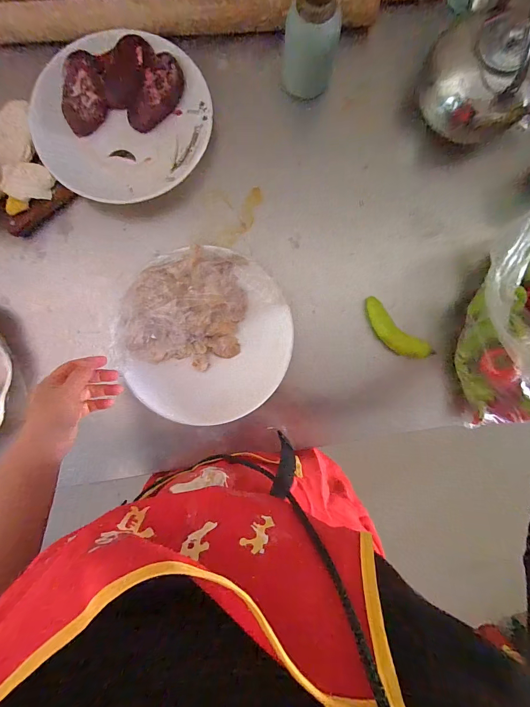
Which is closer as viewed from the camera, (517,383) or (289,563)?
(289,563)

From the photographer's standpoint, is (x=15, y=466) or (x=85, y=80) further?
(x=85, y=80)

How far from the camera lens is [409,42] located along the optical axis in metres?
0.478

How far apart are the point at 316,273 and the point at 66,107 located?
0.443 meters

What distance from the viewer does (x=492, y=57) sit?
42.6 cm

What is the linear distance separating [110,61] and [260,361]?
1.637 feet

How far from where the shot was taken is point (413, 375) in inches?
20.35

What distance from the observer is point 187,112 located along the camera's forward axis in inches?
19.73

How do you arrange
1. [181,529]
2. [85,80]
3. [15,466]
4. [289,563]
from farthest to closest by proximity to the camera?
[85,80], [15,466], [181,529], [289,563]

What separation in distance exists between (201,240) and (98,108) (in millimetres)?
239

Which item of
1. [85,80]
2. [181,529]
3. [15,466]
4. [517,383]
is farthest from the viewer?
[85,80]

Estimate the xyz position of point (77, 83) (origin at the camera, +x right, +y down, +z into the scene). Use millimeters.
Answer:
(-274, -396, 475)

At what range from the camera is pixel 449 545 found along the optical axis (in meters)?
0.467

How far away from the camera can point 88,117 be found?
1.579 ft

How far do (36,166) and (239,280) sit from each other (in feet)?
1.124

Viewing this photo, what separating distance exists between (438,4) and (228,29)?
0.305 m

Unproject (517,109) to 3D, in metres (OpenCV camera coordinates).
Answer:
(0.358, -0.345, 0.458)

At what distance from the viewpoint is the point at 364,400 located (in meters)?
0.536

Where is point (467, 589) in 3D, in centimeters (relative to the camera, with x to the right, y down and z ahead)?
(27.5, 32.0, 43.9)

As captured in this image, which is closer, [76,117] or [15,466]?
[15,466]

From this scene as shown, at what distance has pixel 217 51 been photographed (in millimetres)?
511

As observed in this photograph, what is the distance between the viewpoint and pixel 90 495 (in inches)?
21.25

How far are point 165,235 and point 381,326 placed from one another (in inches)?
14.56
